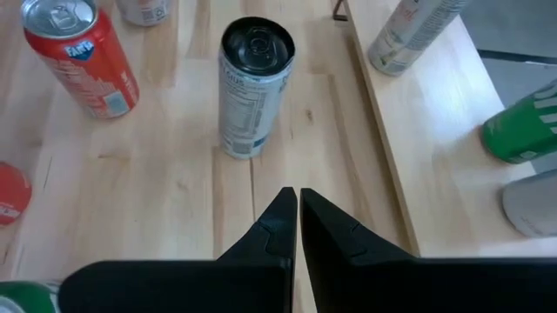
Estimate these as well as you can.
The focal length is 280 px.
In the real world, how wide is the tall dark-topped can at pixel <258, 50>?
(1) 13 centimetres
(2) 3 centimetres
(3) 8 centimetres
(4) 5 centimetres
4
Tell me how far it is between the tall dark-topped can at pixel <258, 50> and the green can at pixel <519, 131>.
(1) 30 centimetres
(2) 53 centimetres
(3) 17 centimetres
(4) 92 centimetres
1
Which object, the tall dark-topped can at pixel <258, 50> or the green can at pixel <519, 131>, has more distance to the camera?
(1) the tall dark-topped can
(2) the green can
2
